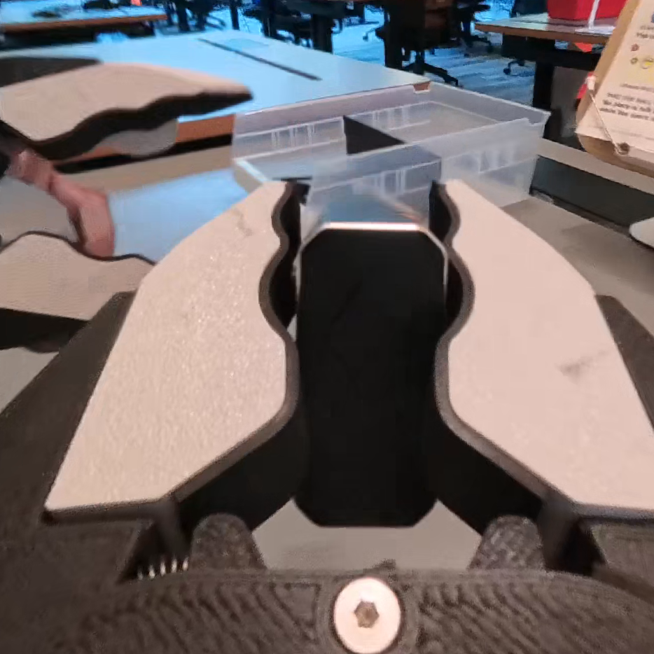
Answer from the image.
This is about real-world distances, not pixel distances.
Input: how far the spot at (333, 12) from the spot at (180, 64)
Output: Somewhere around 8.5 feet.
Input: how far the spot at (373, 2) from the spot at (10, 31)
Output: Somewhere around 6.3 feet.
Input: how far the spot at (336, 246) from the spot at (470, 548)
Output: Somewhere around 0.8 feet.
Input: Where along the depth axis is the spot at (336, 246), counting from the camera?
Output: Estimated at 0.3 feet.
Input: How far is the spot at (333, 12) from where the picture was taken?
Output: Maybe 11.1 feet.
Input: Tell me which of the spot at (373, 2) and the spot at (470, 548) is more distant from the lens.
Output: That would be the spot at (373, 2).
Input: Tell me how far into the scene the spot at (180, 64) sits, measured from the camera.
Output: Approximately 4.2 feet.
